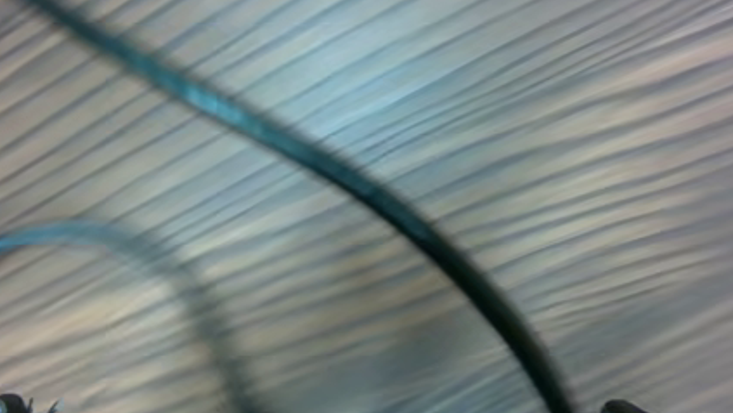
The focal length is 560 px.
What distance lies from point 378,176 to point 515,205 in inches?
1.74

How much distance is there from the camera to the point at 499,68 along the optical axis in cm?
18.2

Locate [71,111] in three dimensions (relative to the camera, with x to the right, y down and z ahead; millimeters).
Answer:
(-98, -32, 180)

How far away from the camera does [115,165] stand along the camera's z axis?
180 mm

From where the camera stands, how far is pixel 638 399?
18.2 cm

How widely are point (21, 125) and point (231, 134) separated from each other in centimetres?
7.2

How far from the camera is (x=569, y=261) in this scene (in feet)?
0.60

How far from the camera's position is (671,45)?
7.20 inches

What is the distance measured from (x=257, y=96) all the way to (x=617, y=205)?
11.9 centimetres

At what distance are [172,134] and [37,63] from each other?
2.06 inches

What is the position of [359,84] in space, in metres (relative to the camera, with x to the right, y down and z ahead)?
(-0.003, -0.039, 0.182)

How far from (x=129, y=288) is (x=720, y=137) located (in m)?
0.19

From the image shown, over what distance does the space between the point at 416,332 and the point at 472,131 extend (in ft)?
0.22

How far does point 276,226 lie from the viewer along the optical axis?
181 mm

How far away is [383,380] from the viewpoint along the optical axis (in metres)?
0.18

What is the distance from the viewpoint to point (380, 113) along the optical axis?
18.2 centimetres

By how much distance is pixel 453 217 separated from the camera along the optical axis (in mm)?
182

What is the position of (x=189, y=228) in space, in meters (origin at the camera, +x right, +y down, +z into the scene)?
(-0.058, 0.007, 0.181)
